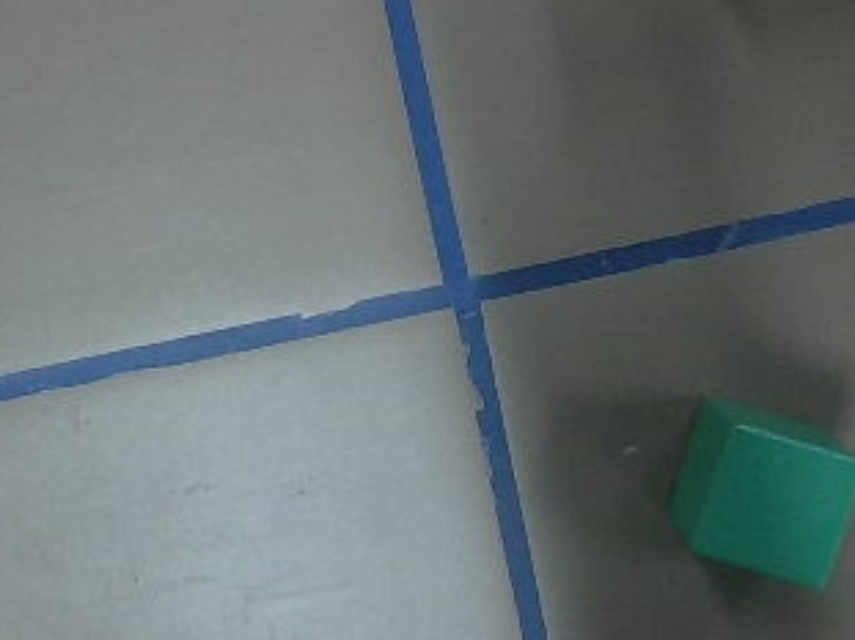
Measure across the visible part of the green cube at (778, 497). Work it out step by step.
Real span ~ 6.1 cm
Endpoints: (682, 468), (848, 518)
Apparent span = sqrt((848 - 682)**2 + (518 - 468)**2) = 173 px
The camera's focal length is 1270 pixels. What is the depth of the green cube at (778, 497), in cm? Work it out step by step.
Distance = focal length * real span / apparent span = 1270 * 6.1 / 173 = 44.8 cm
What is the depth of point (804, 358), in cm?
48.8
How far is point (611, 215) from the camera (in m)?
0.484
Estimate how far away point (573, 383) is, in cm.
49.2
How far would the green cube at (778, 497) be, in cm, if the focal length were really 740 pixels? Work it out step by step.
Distance = focal length * real span / apparent span = 740 * 6.1 / 173 = 26.1 cm
